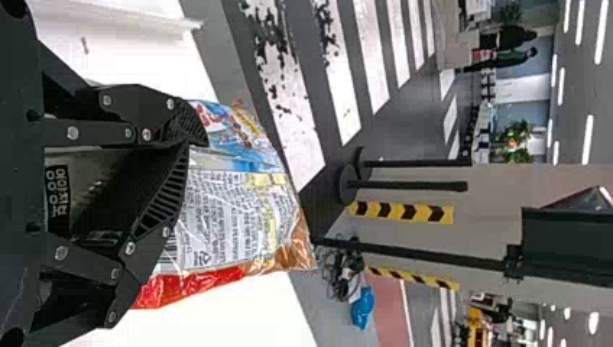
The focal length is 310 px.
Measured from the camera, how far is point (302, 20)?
200.6cm

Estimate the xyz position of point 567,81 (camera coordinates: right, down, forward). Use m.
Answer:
(7.252, -2.516, 8.638)

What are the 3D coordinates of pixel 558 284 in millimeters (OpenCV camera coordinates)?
(1590, 709, 1959)

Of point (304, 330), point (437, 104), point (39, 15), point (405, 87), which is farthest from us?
point (437, 104)

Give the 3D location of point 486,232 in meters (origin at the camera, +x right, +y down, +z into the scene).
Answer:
(1.194, 0.400, 2.070)

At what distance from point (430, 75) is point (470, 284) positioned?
12.593 ft

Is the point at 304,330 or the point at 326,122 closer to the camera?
the point at 304,330

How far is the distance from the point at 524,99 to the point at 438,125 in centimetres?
734.4

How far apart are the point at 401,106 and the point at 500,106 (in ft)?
31.631

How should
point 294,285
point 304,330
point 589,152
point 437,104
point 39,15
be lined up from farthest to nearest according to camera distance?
point 589,152 → point 437,104 → point 294,285 → point 304,330 → point 39,15

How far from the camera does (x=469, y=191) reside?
7.621ft

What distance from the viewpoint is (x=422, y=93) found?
4.716m

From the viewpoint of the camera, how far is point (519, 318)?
380.17 inches

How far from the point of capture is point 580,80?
746.0cm

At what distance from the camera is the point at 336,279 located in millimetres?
2371

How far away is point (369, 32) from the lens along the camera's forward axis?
9.685ft

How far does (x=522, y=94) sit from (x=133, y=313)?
13317mm

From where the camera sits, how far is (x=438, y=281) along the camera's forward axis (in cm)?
241.0

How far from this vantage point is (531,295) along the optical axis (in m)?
2.076

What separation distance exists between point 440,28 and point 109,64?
6.436 m

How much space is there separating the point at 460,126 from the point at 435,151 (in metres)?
3.409

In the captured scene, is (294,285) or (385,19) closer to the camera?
(294,285)

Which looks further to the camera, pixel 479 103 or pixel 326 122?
pixel 479 103
